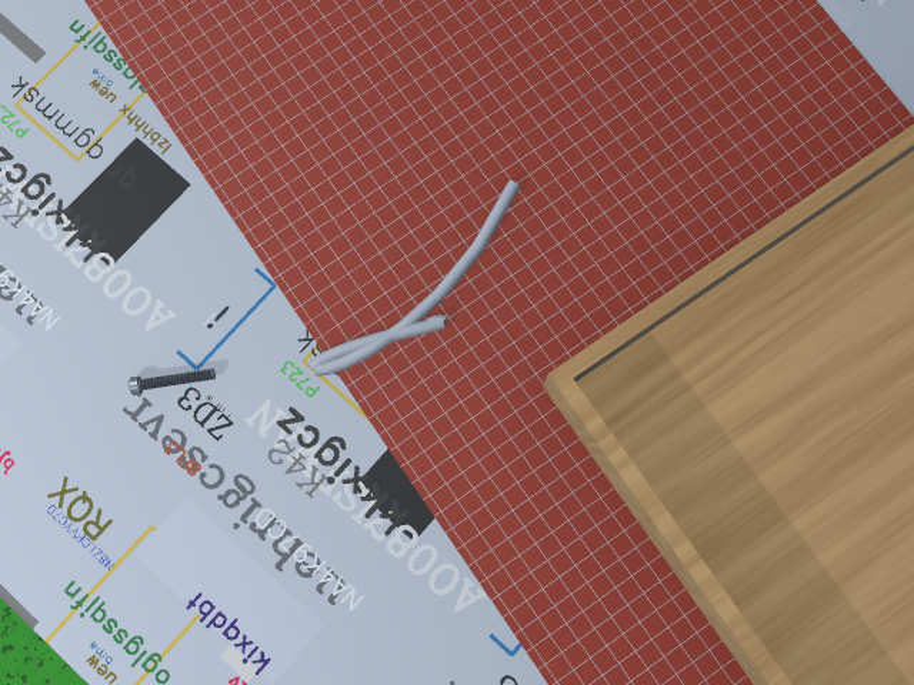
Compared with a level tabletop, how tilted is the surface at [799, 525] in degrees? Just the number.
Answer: 0
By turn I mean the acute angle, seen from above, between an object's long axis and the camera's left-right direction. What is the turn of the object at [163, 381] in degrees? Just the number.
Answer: 9
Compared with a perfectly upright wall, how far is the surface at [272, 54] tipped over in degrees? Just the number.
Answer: 90
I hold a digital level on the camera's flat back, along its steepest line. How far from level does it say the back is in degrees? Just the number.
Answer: 11
